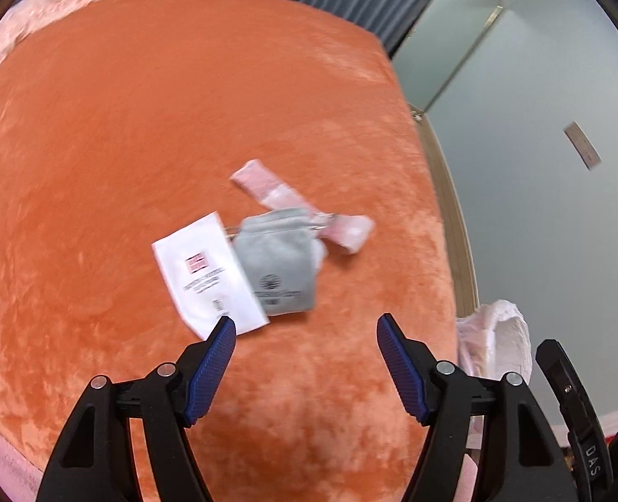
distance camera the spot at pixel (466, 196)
Close to 128.0 centimeters.
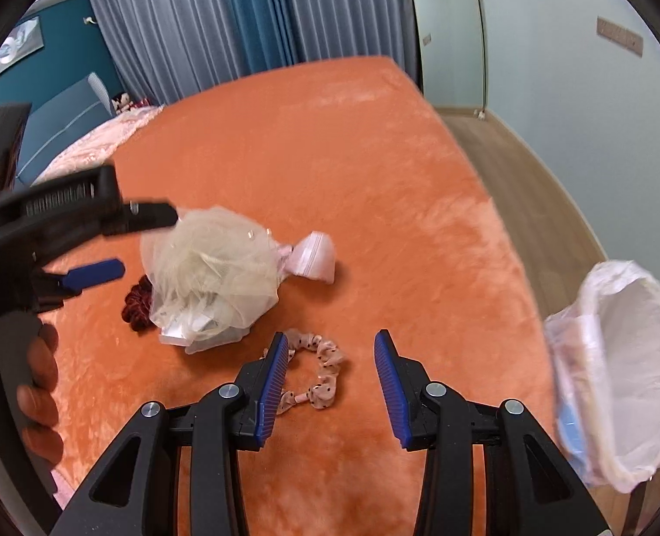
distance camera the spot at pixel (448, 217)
Close to 29.5 centimeters.
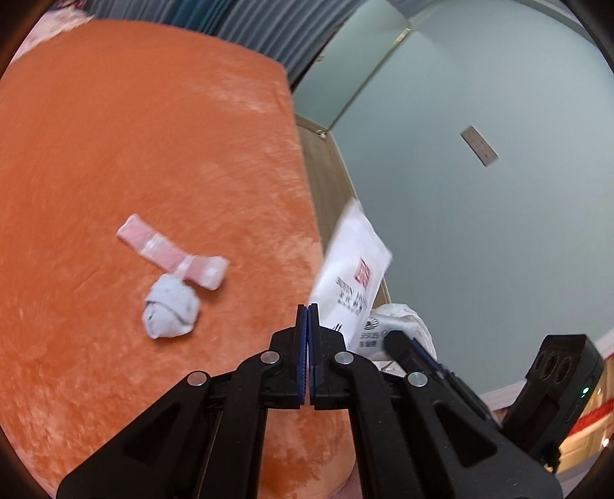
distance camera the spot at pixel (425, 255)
Close to 110.8 centimeters.
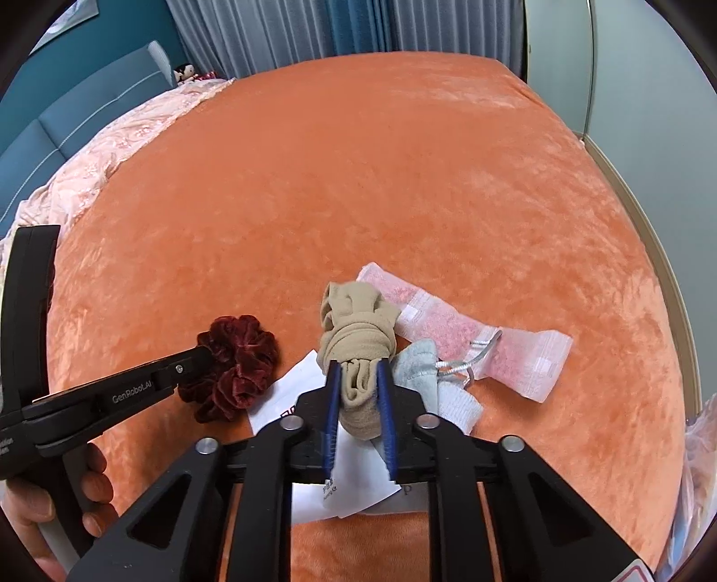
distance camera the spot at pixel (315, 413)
Close to 8.6 centimeters.
